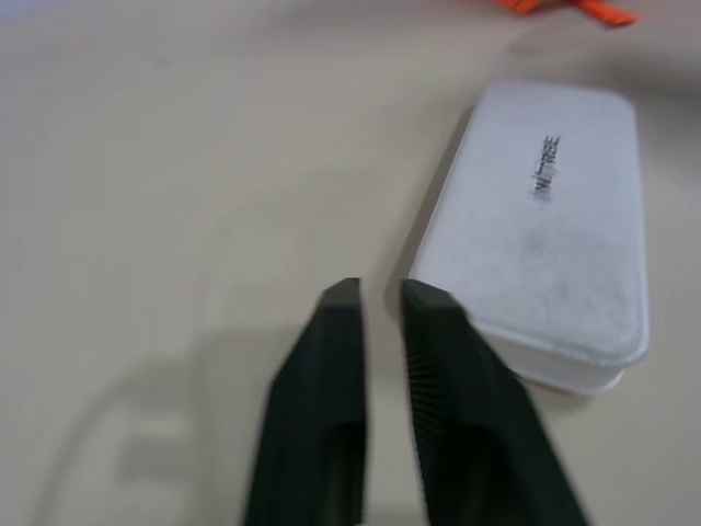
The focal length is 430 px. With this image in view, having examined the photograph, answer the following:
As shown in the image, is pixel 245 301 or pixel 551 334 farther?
pixel 245 301

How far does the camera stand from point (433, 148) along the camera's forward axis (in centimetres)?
23.3

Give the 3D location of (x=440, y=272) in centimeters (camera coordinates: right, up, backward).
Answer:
(2.9, -0.2, -14.0)

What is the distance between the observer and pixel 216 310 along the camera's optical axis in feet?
0.573

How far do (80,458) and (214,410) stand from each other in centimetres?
4.5

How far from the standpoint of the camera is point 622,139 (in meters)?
0.187

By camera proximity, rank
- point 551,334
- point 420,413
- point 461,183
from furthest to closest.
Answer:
point 461,183, point 551,334, point 420,413

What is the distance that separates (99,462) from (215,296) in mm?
70

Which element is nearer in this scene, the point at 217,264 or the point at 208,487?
the point at 208,487

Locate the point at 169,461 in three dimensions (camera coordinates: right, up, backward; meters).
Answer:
(-0.059, -0.064, -0.140)

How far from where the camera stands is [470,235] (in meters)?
0.150

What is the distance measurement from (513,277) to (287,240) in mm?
101

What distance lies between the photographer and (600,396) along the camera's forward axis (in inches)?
5.63

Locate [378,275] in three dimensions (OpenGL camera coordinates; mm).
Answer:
(11, -4, -181)

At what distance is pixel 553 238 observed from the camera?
147 mm

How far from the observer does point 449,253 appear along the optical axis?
145 millimetres

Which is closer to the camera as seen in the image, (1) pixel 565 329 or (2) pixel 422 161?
(1) pixel 565 329

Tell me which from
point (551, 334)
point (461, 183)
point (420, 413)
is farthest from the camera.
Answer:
point (461, 183)

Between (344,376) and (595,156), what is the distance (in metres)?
0.164

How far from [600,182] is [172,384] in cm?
17.9

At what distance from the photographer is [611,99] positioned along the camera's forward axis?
0.684 ft

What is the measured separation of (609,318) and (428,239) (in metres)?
0.060

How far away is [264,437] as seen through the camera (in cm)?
6.2
